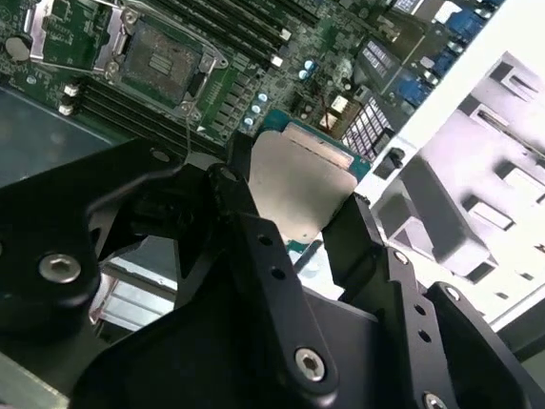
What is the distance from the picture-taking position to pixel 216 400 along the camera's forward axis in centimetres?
6.1

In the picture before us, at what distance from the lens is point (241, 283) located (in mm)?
78

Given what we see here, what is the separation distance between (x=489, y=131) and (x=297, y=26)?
213mm

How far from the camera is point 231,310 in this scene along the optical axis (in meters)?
0.08

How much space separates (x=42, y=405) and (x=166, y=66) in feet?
1.04

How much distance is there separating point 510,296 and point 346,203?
0.46 meters

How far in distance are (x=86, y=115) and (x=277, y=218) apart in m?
0.28

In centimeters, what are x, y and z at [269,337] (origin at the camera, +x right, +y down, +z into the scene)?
(-0.1, 2.3, 6.5)

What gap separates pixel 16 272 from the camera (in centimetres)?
5.8

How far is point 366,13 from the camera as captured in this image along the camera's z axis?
0.986 ft

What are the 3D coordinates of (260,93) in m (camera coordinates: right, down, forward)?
(-0.011, -0.098, 0.335)

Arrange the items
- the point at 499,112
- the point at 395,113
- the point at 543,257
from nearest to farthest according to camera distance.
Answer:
the point at 395,113 < the point at 499,112 < the point at 543,257

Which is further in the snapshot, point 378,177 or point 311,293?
point 378,177

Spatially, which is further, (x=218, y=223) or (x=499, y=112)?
(x=499, y=112)

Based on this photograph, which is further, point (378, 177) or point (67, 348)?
point (378, 177)

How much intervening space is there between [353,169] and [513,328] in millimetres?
1984

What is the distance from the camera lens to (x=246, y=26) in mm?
309

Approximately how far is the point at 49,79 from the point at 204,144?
0.15m

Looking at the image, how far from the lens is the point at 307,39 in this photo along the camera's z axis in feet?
1.03

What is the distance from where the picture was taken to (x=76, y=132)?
1.143 feet

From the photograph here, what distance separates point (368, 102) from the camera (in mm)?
304

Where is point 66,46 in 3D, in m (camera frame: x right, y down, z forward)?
(-0.181, -0.138, 0.324)

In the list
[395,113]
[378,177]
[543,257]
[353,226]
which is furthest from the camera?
[543,257]
